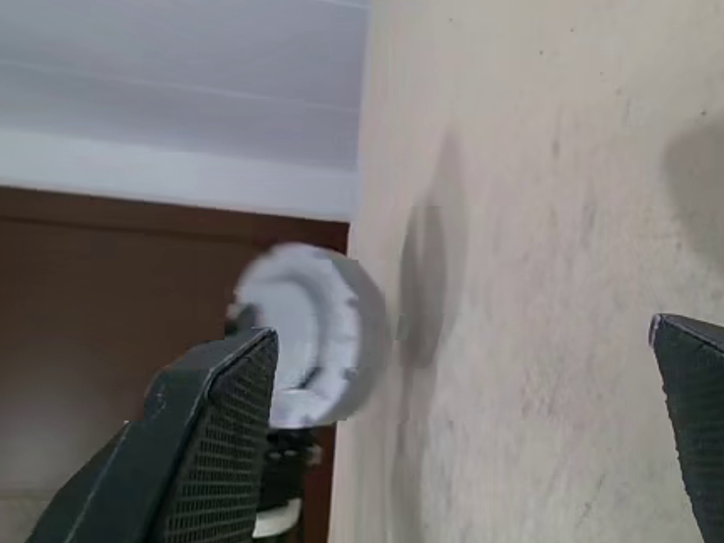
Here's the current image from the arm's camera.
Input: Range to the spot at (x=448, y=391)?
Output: 13.1 inches from the camera.
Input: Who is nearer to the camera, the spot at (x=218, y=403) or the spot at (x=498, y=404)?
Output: The closer one is the spot at (x=218, y=403).
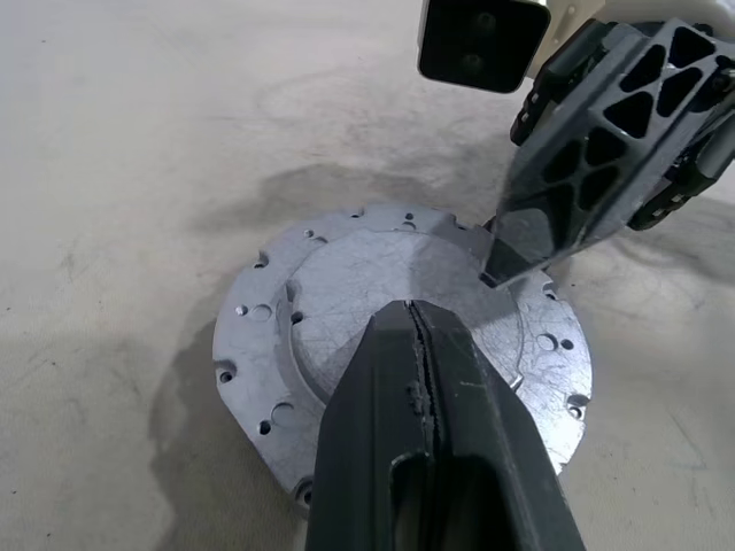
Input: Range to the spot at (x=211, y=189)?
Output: 8.0 inches from the camera.
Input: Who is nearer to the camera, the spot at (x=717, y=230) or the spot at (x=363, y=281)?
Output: The closer one is the spot at (x=363, y=281).
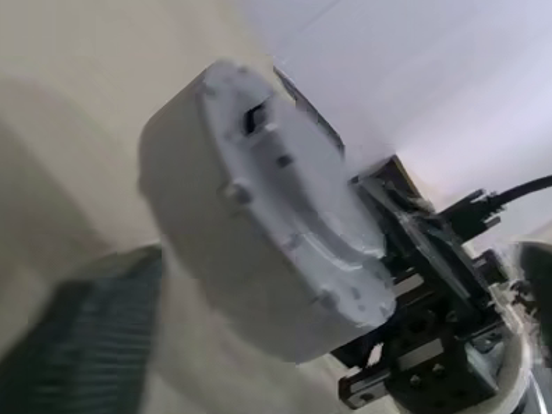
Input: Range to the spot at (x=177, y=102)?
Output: 5.8 inches from the camera.
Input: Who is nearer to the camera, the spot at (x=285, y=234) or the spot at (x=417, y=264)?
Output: The closer one is the spot at (x=285, y=234).
